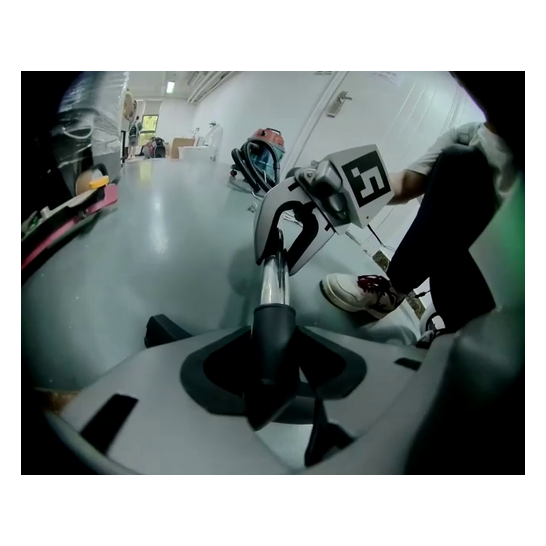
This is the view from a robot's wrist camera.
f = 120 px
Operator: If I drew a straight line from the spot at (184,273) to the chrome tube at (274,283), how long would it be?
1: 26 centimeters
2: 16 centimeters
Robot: 2
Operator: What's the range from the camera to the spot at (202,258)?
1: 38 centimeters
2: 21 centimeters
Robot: 2
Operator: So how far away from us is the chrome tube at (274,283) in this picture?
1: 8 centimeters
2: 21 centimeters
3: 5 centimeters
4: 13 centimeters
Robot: 4
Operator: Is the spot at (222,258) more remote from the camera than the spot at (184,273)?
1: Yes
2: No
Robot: 1
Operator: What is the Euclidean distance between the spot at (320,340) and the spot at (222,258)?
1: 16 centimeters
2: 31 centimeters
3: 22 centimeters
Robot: 3
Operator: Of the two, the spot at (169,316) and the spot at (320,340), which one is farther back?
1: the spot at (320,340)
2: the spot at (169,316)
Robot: 2
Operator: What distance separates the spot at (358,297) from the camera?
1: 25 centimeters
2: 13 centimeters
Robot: 1
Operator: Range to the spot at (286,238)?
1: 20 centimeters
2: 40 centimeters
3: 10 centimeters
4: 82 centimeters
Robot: 2
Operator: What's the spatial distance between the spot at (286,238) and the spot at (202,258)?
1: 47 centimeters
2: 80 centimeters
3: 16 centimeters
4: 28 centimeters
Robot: 4
